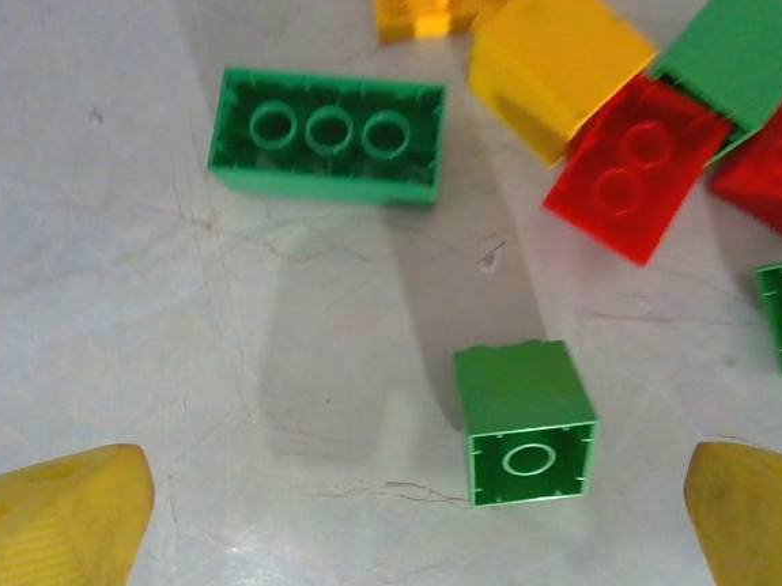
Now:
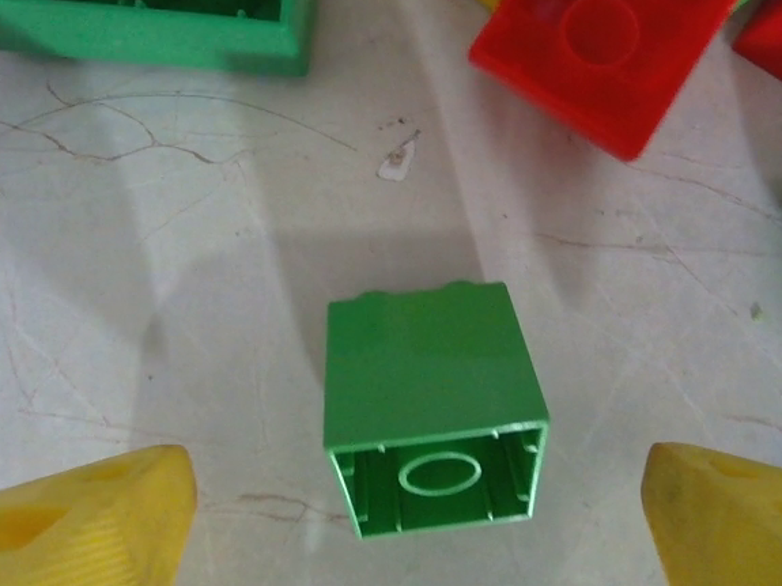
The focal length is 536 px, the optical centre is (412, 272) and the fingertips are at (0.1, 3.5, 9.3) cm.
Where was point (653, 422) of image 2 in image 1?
[666, 438]
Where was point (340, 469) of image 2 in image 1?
[473, 450]
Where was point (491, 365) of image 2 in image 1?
[560, 389]
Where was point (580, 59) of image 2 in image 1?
[607, 207]
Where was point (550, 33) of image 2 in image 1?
[589, 192]
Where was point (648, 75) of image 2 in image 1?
[649, 217]
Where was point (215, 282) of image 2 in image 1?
[371, 339]
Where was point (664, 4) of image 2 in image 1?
[658, 174]
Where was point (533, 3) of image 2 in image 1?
[579, 176]
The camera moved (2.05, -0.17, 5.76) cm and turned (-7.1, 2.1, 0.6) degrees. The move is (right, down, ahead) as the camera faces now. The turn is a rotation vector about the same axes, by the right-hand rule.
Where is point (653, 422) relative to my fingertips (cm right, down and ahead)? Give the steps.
Same point in image 1: (666, 438)
Lens distortion: small
With the camera's turn undone = (666, 438) rotated by (7.1, -2.1, -0.6) degrees = (637, 363)
Shift in y = 363 - 422 = -59 px
Pixels from centre = 363 - 272 = 91 px
Depth = (focal length × move down - pixels from centre × move ahead) / shift = (536 × (-0.17) - 91 × 5.76) / (-59) = (-91.12 - 524.16) / (-59) = -615.28 / (-59) = 10.4 cm
Right of the camera = (x - centre x) × depth / focal length = (653 - 412) × 10.4 / 536 = 4.7 cm
Down from the camera = (y - centre y) × depth / focal length = (422 - 272) × 10.4 / 536 = 2.9 cm
From the fingertips = (right, down, depth) - fingertips = (4.7, 2.9, 10.4) - (0.1, 3.5, 9.3) = (4.6, -0.6, 1.1) cm
Would the fingertips close on that exact spot? maybe
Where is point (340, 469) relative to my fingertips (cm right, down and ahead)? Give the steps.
Same point in image 1: (473, 450)
Lens distortion: small
With the camera's turn undone = (473, 450) rotated by (7.1, -2.1, -0.6) degrees = (453, 378)
Shift in x = 453 - 340 = 113 px
Pixels from centre = 453 - 412 = 41 px
Depth = (focal length × move right - pixels from centre × move ahead) / shift = (536 × 2.05 - 41 × 5.76) / 113 = (1098.8 - 236.16) / 113 = 862.64 / 113 = 7.6 cm
Right of the camera = (x - centre x) × depth / focal length = (340 - 412) × 7.6 / 536 = -1.0 cm
Down from the camera = (y - centre y) × depth / focal length = (469 - 272) × 7.6 / 536 = 2.8 cm
From the fingertips = (right, down, depth) - fingertips = (-1.0, 2.8, 7.6) - (0.1, 3.5, 9.3) = (-1.1, -0.7, -1.7) cm
Would the fingertips close on that exact spot? maybe
